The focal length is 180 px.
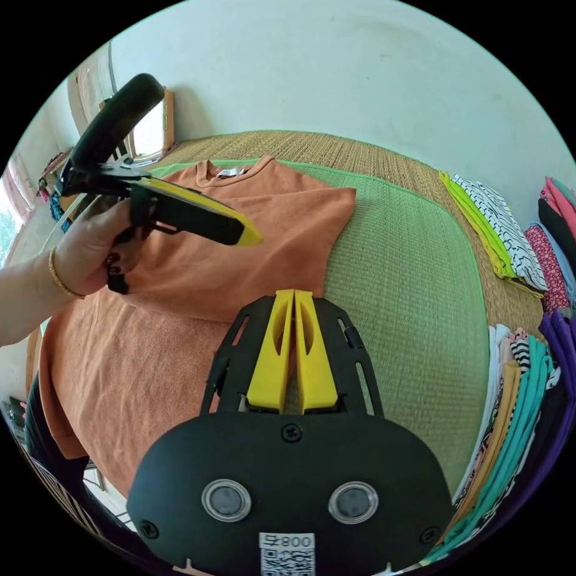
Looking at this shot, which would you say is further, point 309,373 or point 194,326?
point 194,326

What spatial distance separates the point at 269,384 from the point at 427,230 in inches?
14.26

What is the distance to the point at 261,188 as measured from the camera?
309 millimetres

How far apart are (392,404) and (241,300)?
0.21m

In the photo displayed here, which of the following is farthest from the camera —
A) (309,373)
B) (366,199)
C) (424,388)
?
(366,199)

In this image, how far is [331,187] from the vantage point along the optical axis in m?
0.30

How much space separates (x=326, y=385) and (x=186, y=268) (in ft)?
0.80

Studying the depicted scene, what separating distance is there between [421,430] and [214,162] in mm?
705

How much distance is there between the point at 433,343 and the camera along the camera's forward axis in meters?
0.17

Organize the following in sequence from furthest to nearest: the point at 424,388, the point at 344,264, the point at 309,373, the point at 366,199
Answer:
the point at 366,199 → the point at 344,264 → the point at 424,388 → the point at 309,373

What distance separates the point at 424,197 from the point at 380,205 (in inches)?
6.69

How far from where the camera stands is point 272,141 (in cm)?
46.1

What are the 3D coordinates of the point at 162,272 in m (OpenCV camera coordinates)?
(-0.192, -0.025, 0.230)

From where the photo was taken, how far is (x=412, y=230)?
0.841ft

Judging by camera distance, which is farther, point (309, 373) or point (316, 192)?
point (316, 192)

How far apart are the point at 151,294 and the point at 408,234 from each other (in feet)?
1.38

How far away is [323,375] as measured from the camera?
0.07 meters

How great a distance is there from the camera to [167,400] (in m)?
0.15

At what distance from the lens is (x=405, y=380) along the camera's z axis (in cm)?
15.1

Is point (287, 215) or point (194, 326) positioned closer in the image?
point (194, 326)

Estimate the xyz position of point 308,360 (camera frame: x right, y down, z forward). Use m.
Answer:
(0.009, 0.031, 0.072)

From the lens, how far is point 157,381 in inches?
6.14

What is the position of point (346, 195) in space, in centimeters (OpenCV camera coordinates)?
(9.8, -15.7, 26.6)
